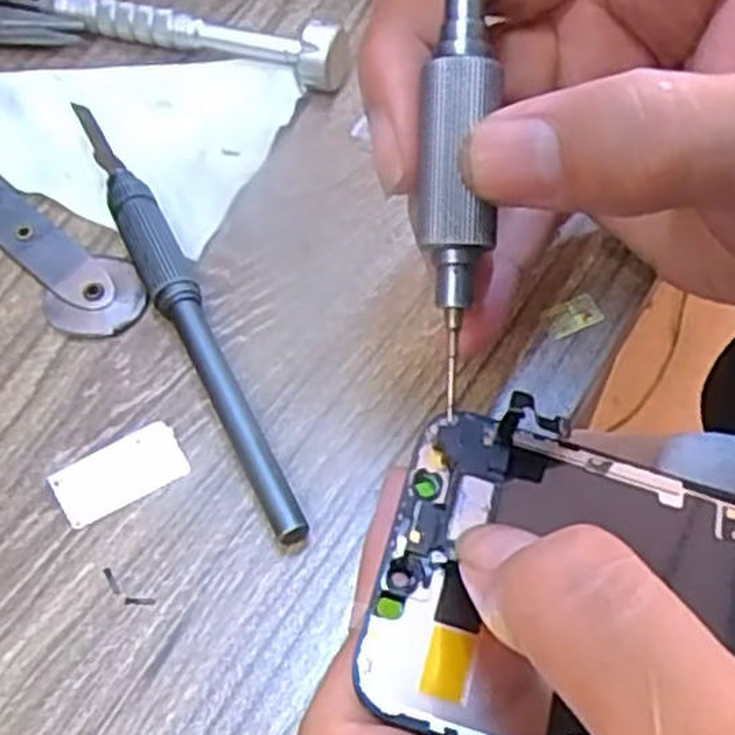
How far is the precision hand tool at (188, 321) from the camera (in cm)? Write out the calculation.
Edges: (87, 108), (294, 545)
Actual size across the line of sight: about 12.7 cm
Size in pixels = sqrt((294 - 87)^2 + (545 - 108)^2) = 484 px
Focal length: about 910 px
Depth = focal length * actual size / size in pixels = 910 * 12.7 / 484 = 23.9 cm
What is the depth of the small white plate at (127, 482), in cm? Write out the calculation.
Edges: (59, 506), (178, 444)
Actual size across the line of sight: about 3.3 cm
Size in pixels = sqrt((178 - 59)^2 + (506 - 444)^2) = 134 px
Depth = focal length * actual size / size in pixels = 910 * 3.3 / 134 = 22.4 cm
